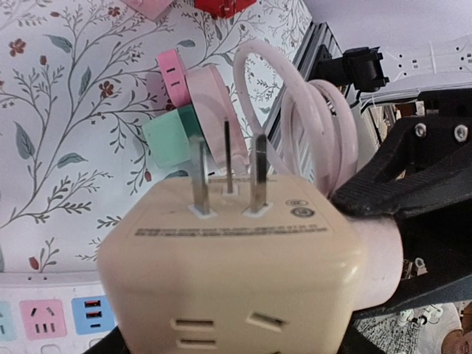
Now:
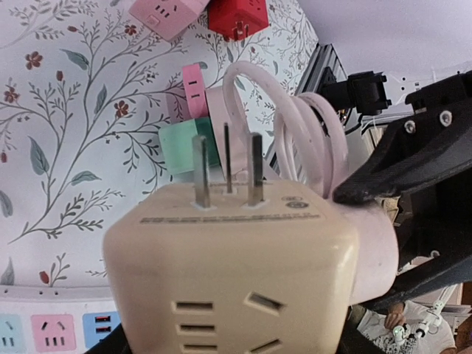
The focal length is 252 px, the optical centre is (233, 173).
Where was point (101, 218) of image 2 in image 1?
[89, 200]
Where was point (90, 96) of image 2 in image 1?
[74, 79]
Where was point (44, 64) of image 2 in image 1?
[28, 50]
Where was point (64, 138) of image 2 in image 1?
[49, 121]
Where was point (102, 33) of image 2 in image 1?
[85, 16]
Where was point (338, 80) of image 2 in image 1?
[333, 57]
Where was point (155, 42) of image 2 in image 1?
[140, 22]
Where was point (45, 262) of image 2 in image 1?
[34, 247]
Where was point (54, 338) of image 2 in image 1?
[44, 324]
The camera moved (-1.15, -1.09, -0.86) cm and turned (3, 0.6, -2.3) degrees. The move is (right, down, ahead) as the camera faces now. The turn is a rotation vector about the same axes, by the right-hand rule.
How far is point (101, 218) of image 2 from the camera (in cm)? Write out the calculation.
In image 1: (89, 200)
Lens distortion: too large to triangulate
Depth by eye ≈ 19.5 cm
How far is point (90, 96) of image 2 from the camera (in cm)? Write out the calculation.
In image 1: (74, 79)
Lens distortion: too large to triangulate
Depth by eye ≈ 19.1 cm
